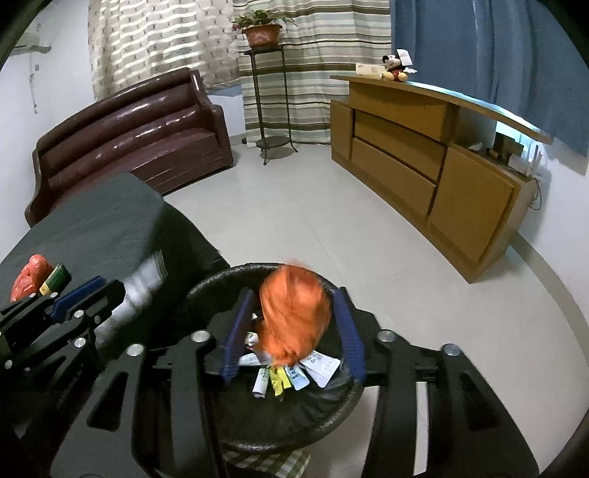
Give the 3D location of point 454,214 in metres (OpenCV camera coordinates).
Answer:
(0.619, -0.095, 0.732)

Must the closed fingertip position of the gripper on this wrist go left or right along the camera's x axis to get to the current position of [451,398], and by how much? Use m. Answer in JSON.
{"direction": "right", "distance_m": 0.045}

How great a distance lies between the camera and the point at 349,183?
4.507 feet

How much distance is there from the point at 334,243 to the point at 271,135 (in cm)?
131.8

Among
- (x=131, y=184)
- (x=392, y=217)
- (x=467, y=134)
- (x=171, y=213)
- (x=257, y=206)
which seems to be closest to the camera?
(x=171, y=213)

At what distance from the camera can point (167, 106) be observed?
4.979ft

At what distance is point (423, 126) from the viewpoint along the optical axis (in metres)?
0.694

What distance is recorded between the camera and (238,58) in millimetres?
1532

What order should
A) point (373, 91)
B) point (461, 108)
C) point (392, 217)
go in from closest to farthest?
point (461, 108), point (373, 91), point (392, 217)

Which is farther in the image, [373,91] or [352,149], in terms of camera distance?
[352,149]

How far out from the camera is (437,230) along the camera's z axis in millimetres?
863

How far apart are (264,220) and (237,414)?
1.017 metres

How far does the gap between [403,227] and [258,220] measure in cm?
73.9

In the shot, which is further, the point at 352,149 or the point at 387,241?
the point at 352,149

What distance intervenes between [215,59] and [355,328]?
2.309m

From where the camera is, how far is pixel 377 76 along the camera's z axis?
938 mm

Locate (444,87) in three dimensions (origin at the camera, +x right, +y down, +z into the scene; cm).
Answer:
(86.3, -88.0, 88.9)

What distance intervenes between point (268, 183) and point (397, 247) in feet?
2.951

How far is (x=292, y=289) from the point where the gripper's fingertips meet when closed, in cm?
3.0

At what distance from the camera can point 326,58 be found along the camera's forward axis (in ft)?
4.396

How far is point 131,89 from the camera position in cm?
126.0

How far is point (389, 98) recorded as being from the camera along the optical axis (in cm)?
79.3

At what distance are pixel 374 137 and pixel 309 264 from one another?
2.414 feet

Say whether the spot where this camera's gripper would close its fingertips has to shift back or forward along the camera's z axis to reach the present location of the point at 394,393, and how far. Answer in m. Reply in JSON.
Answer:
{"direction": "back", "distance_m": 0.080}

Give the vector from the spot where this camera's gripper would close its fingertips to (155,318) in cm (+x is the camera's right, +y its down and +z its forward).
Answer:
(-13.9, 4.2, 5.2)

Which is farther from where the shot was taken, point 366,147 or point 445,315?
point 366,147

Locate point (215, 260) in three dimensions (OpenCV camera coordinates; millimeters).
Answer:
(-123, 34, 335)
